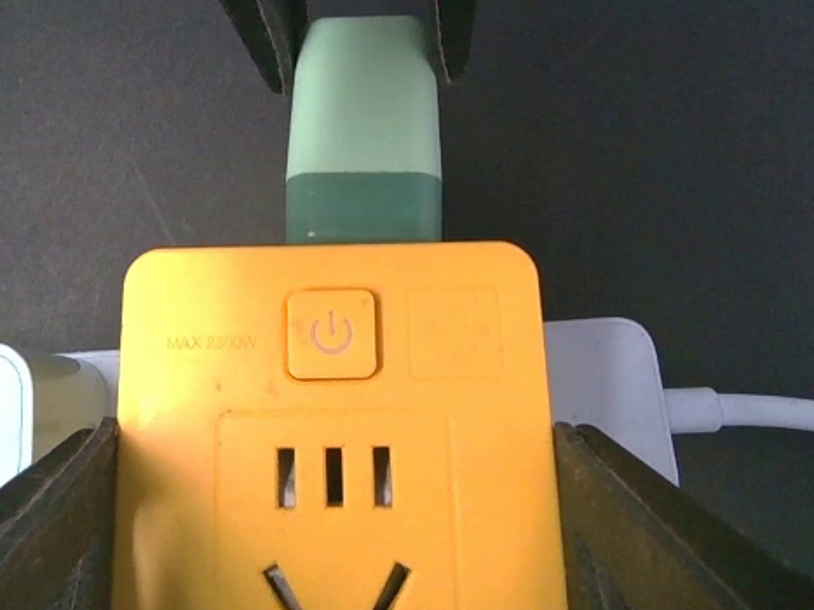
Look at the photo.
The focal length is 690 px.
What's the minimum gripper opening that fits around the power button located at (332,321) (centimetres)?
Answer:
My estimate is 1.2 cm.
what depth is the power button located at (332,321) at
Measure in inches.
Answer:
It's 3.6 in away.
